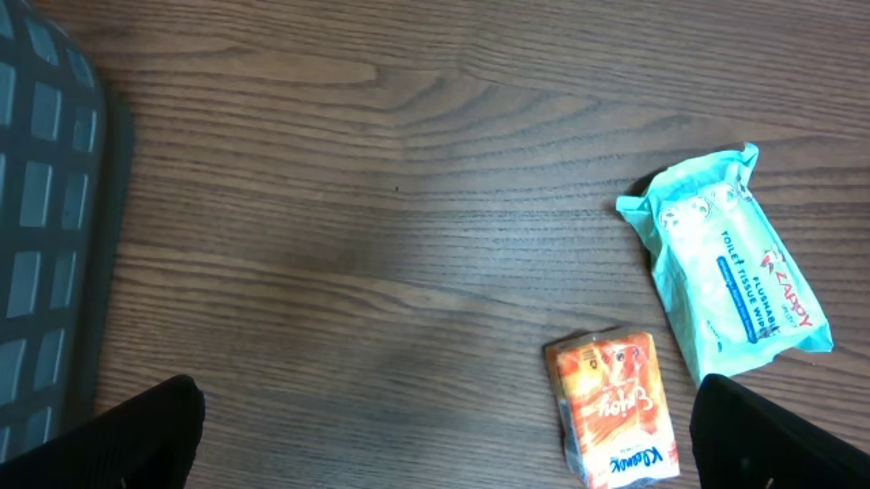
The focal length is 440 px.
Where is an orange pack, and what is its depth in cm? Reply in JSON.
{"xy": [615, 406], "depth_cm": 22.0}
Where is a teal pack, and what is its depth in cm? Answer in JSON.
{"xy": [729, 265], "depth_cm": 22.6}
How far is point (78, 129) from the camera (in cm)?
19.6
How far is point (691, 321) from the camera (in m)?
0.23
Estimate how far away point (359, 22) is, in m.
0.26
